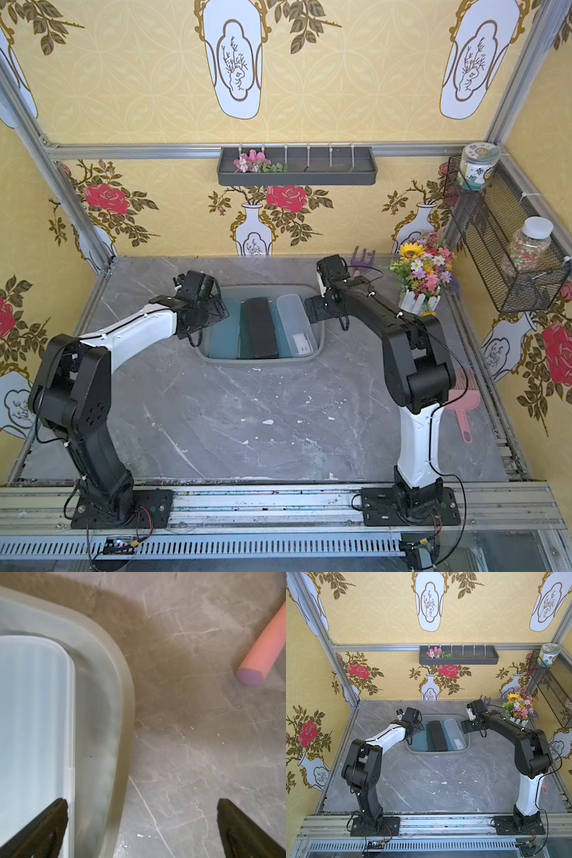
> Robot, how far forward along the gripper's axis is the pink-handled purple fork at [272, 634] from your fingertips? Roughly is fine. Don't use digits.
One hundred ten millimetres.
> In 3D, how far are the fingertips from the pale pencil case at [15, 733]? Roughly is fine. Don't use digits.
One hundred seven millimetres.
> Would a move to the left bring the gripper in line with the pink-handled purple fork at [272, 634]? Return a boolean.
False
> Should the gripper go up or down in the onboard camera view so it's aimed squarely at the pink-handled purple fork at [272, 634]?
Up.
